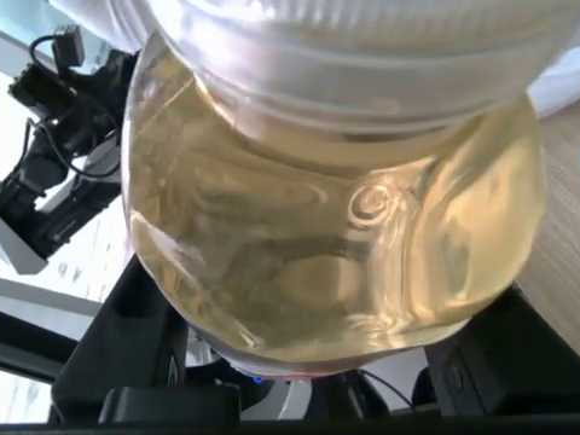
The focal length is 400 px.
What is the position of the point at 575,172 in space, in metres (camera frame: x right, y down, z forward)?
(0.262, -0.042, 0.381)

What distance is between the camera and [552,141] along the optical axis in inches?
15.99

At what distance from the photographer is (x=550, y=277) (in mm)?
359

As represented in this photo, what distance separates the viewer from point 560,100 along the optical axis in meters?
0.386

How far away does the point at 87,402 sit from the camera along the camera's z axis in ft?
0.217

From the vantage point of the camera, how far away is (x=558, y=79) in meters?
0.372

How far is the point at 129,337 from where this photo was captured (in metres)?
0.077

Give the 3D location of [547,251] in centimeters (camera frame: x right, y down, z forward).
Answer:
(23.0, 3.1, 36.9)

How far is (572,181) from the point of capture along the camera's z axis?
14.97 inches

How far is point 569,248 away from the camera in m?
0.358

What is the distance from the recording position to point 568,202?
0.375 m

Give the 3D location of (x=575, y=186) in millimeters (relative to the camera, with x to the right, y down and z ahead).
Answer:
(259, -28, 376)
